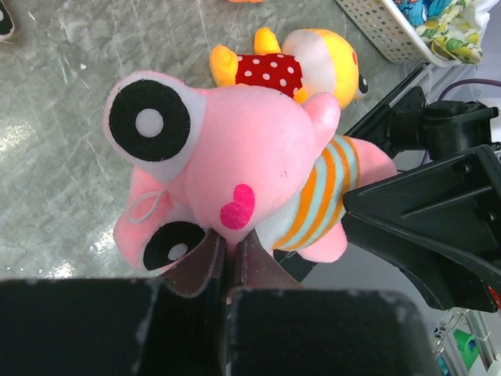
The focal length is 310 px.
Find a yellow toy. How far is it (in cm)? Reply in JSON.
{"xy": [315, 62], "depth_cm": 34.7}
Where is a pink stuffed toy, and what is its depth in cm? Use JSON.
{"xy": [233, 160], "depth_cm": 11.4}
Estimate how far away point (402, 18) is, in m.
0.388
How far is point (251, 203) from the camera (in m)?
0.113
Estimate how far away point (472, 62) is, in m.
0.411
